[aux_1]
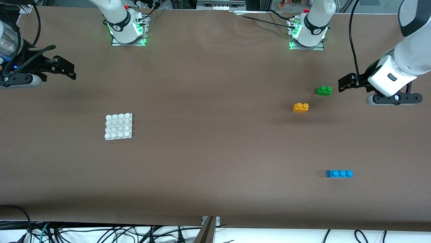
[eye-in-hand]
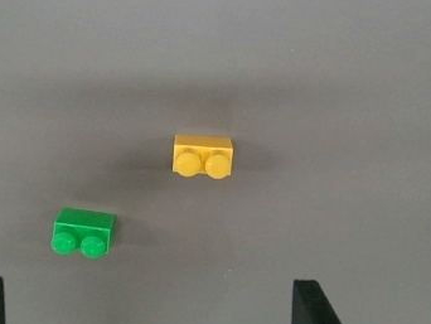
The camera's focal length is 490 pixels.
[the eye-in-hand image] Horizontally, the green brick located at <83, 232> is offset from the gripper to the left.
